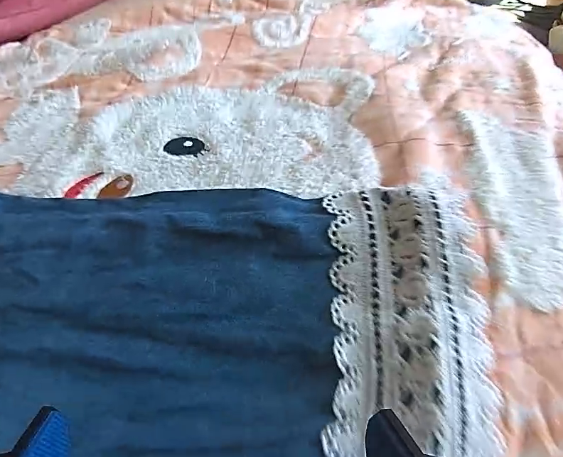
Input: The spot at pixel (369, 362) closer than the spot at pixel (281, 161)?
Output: yes
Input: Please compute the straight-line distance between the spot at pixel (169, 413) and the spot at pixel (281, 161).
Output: 6.8 inches
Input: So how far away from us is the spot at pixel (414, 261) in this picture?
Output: 7.1 inches
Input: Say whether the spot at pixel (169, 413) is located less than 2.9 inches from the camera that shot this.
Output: no
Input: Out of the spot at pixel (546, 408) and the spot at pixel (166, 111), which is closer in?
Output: the spot at pixel (546, 408)
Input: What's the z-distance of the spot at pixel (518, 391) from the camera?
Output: 6.2 inches
